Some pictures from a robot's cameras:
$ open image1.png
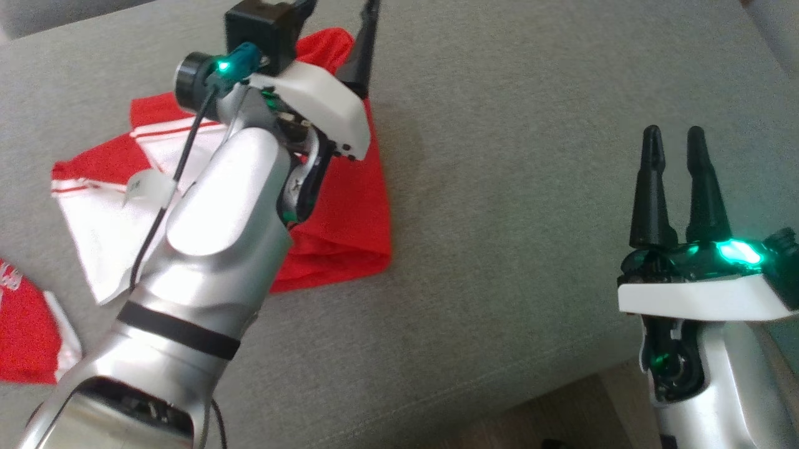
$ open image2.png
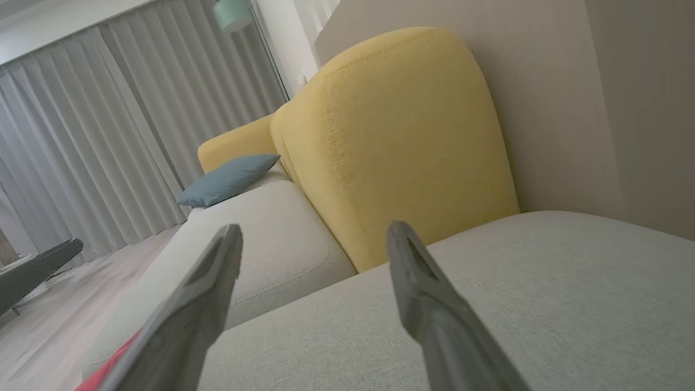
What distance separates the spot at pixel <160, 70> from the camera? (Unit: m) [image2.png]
3.39 m.
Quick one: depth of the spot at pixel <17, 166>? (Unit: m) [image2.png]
3.20 m.
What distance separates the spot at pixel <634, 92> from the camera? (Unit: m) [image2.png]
0.46 m.
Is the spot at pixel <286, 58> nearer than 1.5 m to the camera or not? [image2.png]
No.
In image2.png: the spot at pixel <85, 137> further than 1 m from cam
Yes.
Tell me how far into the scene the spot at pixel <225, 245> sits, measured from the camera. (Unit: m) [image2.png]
0.10 m.
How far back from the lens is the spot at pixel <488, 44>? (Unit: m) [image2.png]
0.61 m.
